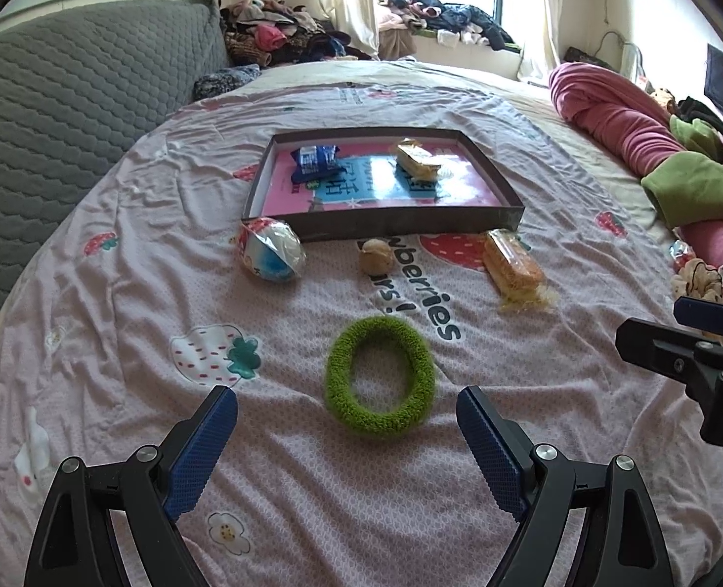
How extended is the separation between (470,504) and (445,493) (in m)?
0.017

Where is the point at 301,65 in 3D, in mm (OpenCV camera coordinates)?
(-286, -1152, 1205)

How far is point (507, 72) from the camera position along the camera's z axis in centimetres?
210.3

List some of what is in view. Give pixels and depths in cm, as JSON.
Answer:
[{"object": "tray", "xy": [384, 222], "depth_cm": 29.7}]

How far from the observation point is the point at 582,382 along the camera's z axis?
0.184m

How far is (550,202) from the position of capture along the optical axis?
0.352 meters

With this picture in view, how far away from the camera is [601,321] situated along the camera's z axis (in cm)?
21.6

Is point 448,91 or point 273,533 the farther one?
point 448,91

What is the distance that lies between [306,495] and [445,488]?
79 mm

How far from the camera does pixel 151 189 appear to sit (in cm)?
39.0

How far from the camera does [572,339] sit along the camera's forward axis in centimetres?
20.6

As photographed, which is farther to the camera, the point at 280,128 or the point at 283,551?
the point at 280,128

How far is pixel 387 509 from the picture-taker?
0.137 m

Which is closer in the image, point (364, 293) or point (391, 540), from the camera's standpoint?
point (391, 540)

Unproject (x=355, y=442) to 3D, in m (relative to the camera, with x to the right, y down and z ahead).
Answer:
(-0.003, 0.089, 0.167)

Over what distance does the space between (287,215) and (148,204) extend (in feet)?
0.869

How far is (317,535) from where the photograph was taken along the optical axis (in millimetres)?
127

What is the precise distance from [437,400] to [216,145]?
0.552 meters
